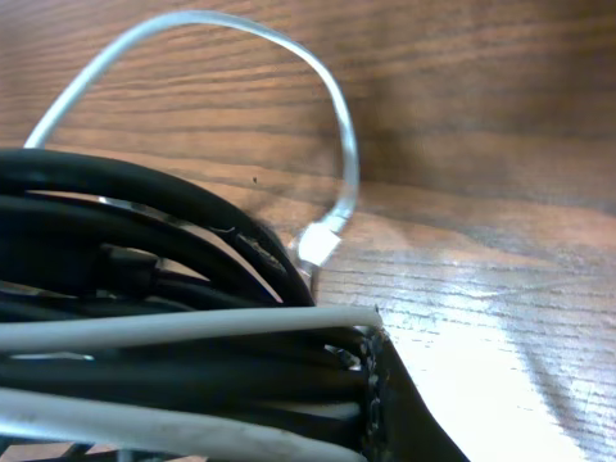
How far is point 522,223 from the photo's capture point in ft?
0.51

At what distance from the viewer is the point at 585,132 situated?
0.14 metres

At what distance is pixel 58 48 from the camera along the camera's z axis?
0.30 metres

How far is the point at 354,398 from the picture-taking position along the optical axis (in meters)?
0.07

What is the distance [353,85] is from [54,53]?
240 mm

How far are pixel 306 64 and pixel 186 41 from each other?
0.08 m

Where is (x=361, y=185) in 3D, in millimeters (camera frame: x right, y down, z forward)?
(24, -21, 188)

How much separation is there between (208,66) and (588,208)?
0.19m

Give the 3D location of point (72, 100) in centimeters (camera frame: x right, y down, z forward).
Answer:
(-16.0, -8.9, 28.9)

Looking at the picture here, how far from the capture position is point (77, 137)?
299mm

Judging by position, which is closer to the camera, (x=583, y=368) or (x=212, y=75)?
(x=583, y=368)

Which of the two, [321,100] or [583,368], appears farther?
[321,100]

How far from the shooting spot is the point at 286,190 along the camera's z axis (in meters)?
0.21

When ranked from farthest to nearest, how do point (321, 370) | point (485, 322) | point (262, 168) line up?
point (262, 168) → point (485, 322) → point (321, 370)

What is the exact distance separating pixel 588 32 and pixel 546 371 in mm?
124

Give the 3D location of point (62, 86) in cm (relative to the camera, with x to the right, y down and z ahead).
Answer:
(-17.4, -10.3, 30.2)

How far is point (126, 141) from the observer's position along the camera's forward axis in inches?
10.69

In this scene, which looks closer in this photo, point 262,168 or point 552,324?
point 552,324

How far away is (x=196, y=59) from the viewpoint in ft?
0.76

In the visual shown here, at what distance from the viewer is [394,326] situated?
7.36 inches

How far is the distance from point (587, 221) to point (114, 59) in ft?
0.89

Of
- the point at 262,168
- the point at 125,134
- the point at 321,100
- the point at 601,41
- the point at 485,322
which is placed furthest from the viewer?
the point at 125,134

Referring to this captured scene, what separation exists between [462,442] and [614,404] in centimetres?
6.1
